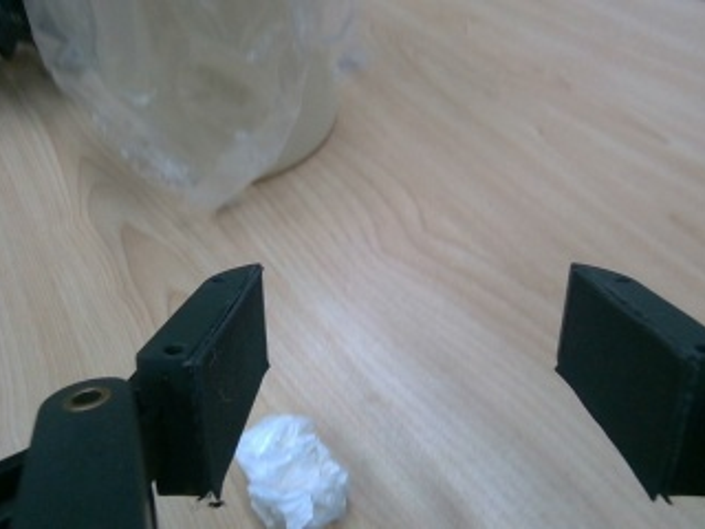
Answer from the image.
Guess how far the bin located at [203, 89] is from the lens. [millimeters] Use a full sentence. The depth of the bin located at [203, 89] is 217 mm.
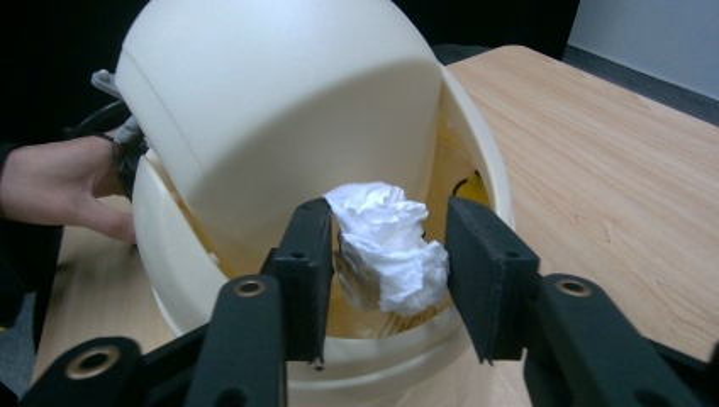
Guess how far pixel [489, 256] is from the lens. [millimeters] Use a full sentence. The depth of pixel [489, 256] is 71 mm.
